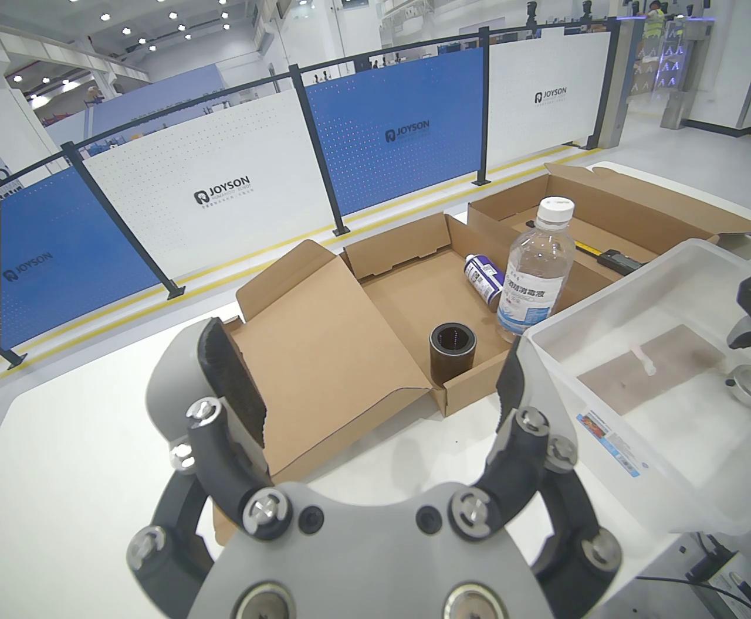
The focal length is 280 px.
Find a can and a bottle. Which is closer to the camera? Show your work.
Can: pixel (483, 274), depth ≈ 42.1 cm
Bottle: pixel (536, 274), depth ≈ 29.0 cm
Comparison: 29.0 < 42.1
Closer to the camera: bottle
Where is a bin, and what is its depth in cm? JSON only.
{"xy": [587, 404], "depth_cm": 23.0}
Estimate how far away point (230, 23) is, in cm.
254.8
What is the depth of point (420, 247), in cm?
53.0
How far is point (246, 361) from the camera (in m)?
0.429
